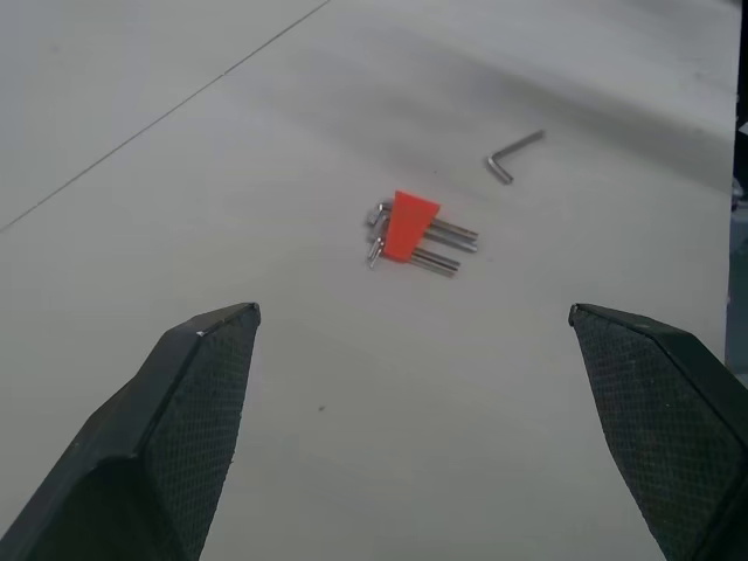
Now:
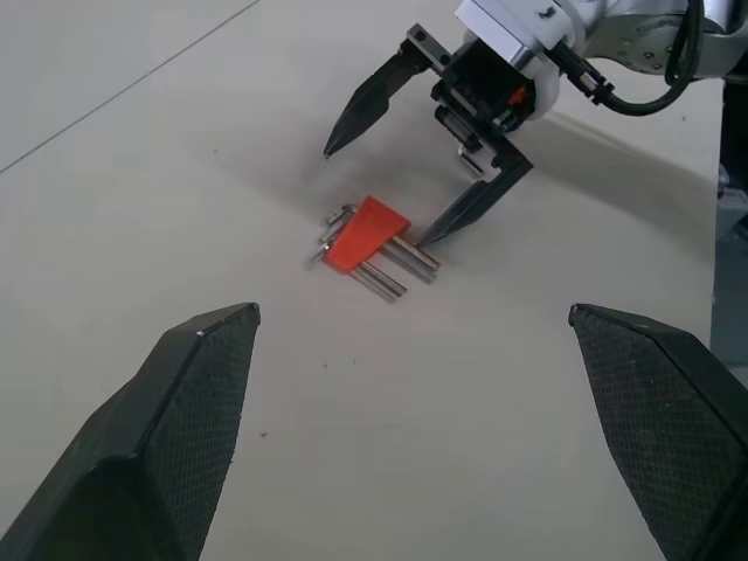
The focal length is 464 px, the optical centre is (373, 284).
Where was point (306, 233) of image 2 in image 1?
[354, 233]
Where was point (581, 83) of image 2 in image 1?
moved
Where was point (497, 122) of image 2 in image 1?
moved
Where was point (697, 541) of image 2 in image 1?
on the gripper
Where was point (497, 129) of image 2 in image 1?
moved
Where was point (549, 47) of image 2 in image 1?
moved
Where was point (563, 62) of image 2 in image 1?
moved
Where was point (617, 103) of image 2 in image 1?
moved
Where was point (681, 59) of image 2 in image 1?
moved
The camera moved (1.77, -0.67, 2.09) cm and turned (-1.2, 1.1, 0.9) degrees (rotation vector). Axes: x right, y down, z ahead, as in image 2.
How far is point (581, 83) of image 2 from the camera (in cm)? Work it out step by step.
Match in image 1: it moved, so can't triangulate
Depth ≈ 21.7 cm
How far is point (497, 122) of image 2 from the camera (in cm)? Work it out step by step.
Match in image 1: it moved, so can't triangulate
Depth ≈ 24.0 cm
